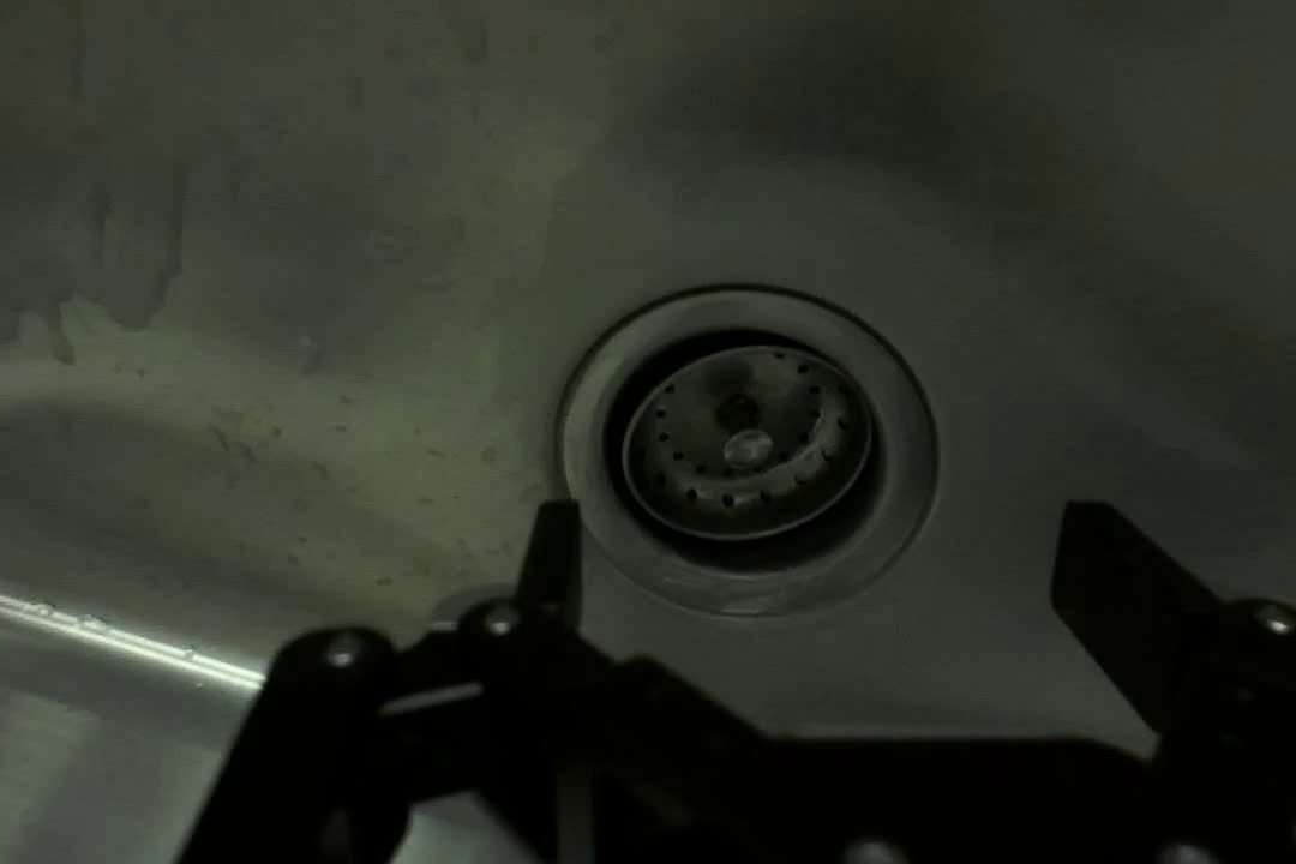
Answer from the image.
> Distance between the drain at 587,443 and the sink plug at 745,435 please
0.051 m
> Is the drain at 587,443 small enough across to fit a 0.2 m opening? (yes/no)
yes
> What's the camera depth reading for the sink plug at 745,435?
0.281 m
